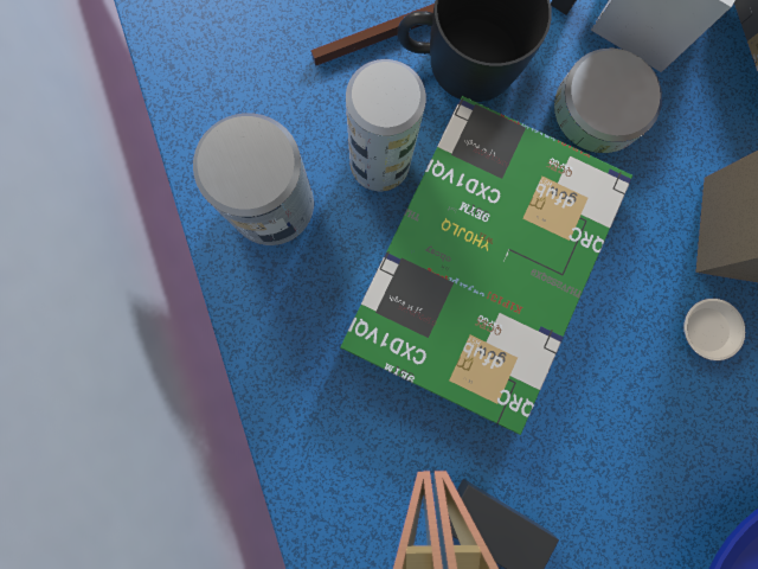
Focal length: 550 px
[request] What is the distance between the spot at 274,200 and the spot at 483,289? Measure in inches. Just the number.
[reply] 7.1
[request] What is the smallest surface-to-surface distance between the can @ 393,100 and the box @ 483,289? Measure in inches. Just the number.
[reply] 0.6
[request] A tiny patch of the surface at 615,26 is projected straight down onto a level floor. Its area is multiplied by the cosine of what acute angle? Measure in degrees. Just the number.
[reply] 90
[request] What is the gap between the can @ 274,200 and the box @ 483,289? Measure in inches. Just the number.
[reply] 2.9
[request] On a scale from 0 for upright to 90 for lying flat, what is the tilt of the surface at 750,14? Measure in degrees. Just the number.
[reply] 0
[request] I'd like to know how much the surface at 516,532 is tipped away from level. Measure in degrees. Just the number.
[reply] 0
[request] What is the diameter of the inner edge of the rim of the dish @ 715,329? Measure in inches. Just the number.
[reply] 1.9
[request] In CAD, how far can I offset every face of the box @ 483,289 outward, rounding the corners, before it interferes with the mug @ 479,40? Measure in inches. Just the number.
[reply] 0.5
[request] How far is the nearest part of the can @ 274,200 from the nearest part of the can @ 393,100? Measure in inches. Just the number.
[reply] 1.5
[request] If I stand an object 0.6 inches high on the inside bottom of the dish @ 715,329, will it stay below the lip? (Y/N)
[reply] N.
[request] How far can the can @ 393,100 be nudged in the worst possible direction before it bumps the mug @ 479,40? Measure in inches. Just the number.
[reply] 2.3
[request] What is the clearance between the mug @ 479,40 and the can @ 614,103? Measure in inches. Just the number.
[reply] 1.4
